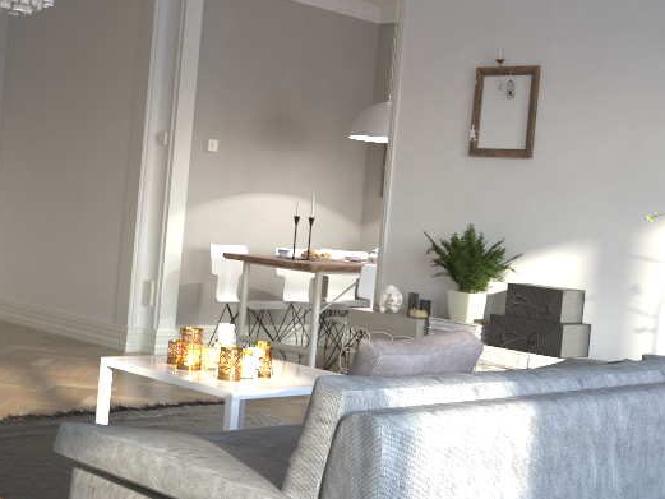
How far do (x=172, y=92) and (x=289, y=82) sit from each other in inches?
47.6

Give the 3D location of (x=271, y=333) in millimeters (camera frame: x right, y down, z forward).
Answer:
(-473, 648, 8736)

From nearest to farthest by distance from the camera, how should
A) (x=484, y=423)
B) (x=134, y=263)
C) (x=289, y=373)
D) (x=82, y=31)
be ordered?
1. (x=484, y=423)
2. (x=289, y=373)
3. (x=134, y=263)
4. (x=82, y=31)

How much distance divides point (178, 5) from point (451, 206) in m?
2.82

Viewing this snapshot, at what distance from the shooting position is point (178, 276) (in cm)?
789

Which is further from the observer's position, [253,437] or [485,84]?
[485,84]

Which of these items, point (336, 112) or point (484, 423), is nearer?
point (484, 423)

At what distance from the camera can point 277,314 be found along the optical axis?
8819mm

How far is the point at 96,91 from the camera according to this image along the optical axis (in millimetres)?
8205

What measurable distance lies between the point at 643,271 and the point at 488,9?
1648mm

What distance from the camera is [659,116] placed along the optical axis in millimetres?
5235

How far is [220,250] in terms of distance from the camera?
7.96 metres

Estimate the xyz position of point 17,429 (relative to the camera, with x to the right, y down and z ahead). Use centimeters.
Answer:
(-139, 79, 501)

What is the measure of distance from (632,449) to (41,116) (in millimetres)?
6691

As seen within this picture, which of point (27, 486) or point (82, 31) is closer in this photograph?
point (27, 486)

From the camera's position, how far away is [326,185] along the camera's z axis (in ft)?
29.8

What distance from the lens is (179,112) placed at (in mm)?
7771

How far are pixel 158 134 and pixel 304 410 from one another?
258 cm

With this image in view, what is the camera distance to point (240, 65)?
832cm

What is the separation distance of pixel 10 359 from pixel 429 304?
273cm

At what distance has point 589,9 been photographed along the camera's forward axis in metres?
5.52

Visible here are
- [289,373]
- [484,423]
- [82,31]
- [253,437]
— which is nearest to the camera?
[484,423]

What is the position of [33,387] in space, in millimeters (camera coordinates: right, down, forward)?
(-1610, 742, 6111)
